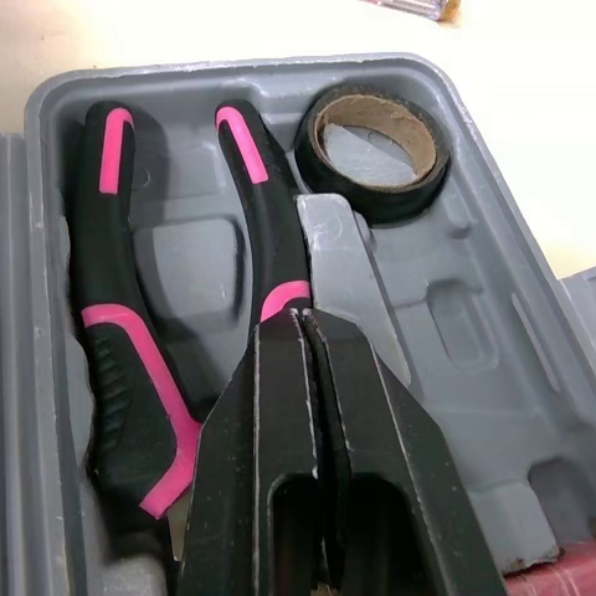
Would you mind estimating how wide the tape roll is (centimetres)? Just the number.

4.0

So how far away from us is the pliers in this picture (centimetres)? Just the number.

9.4

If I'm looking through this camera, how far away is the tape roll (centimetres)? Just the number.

13.4

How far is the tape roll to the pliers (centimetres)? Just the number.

8.9

